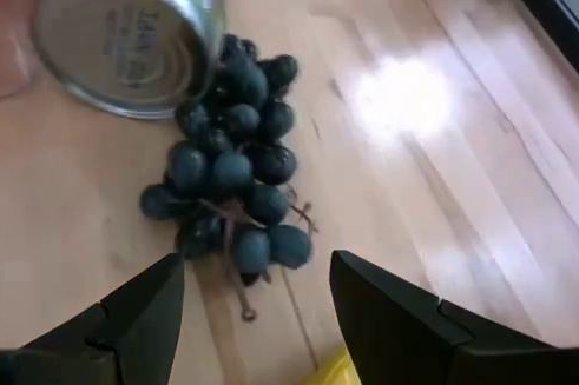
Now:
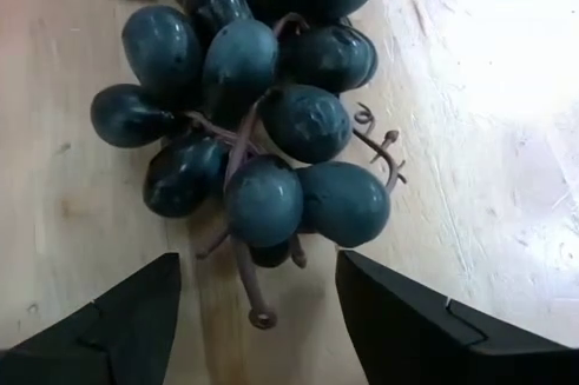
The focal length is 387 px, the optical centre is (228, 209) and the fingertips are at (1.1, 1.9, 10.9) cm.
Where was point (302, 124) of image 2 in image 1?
[265, 207]
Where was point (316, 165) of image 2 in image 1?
[271, 226]
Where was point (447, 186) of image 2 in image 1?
[341, 233]
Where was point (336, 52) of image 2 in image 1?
[277, 166]
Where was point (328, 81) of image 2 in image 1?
[272, 180]
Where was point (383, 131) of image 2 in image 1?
[302, 201]
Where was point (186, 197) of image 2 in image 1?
[203, 248]
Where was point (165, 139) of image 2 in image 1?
[180, 214]
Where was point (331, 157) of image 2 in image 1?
[279, 221]
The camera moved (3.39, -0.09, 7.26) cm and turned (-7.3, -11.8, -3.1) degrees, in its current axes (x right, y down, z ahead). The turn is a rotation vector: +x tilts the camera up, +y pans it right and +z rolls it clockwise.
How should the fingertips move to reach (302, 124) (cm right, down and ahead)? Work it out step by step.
In image 1: (265, 207)
Lens distortion: small
Without the rotation = (265, 207) rotated by (7.3, 11.8, 3.1) degrees = (350, 160)
Disparity in x = 350 - 302 = 48 px
Pixels from centre = 350 - 228 = 122 px
Depth = (focal length * move right - pixels from centre * move ahead) / disparity = (387 * 3.39 - 122 * 7.26) / 48 = (1311.93 - 885.72) / 48 = 426.21 / 48 = 8.9 cm
Right of the camera = (x - centre x) * depth / focal length = (302 - 228) * 8.9 / 387 = 1.7 cm
Down from the camera = (y - centre y) * depth / focal length = (124 - 209) * 8.9 / 387 = -2.0 cm
Offset = (right, down, depth) - fingertips = (1.7, -2.0, 8.9) - (1.1, 1.9, 10.9) = (0.6, -3.9, -2.0) cm
Would closing now pinch that exact spot? no
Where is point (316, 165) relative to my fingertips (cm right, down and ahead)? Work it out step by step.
In image 1: (271, 226)
Lens distortion: small
Without the rotation = (271, 226) rotated by (7.3, 11.8, 3.1) degrees = (355, 181)
Disparity in x = 355 - 316 = 39 px
Pixels from centre = 355 - 228 = 127 px
Depth = (focal length * move right - pixels from centre * move ahead) / disparity = (387 * 3.39 - 127 * 7.26) / 39 = (1311.93 - 922.02) / 39 = 389.91 / 39 = 10.0 cm
Right of the camera = (x - centre x) * depth / focal length = (316 - 228) * 10.0 / 387 = 2.3 cm
Down from the camera = (y - centre y) * depth / focal length = (165 - 209) * 10.0 / 387 = -1.1 cm
Offset = (right, down, depth) - fingertips = (2.3, -1.1, 10.0) - (1.1, 1.9, 10.9) = (1.2, -3.0, -0.9) cm
Would closing now pinch that exact spot? no
